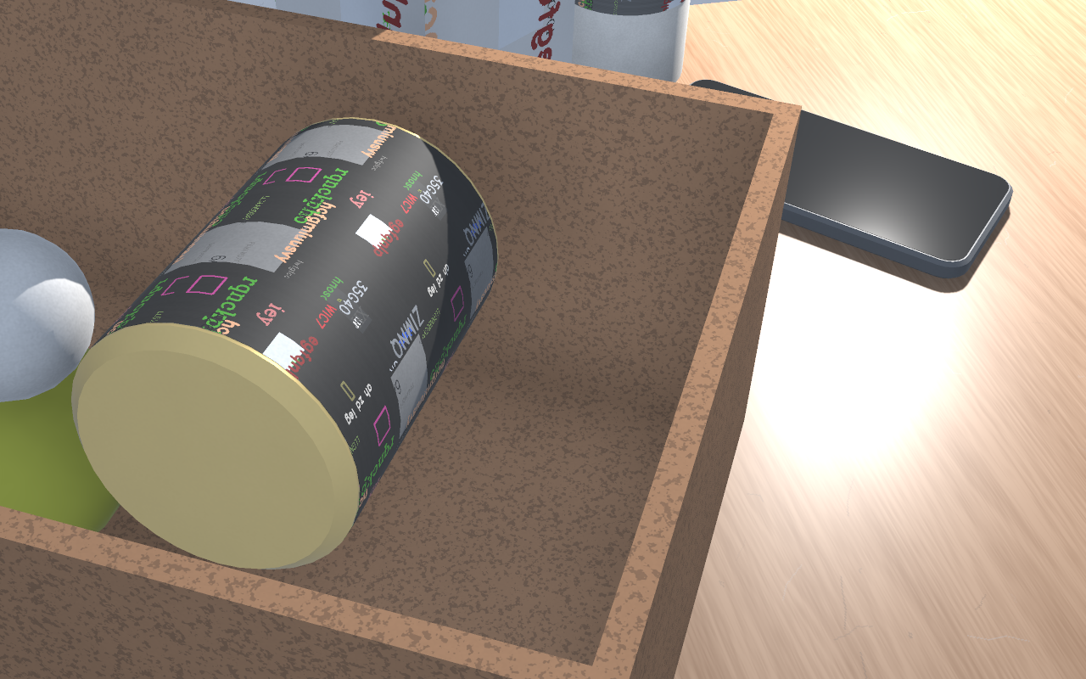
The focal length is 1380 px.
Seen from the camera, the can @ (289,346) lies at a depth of 31 cm.
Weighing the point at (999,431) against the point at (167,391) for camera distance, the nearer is the point at (167,391).
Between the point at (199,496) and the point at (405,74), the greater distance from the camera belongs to the point at (405,74).
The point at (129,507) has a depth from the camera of 34 cm.
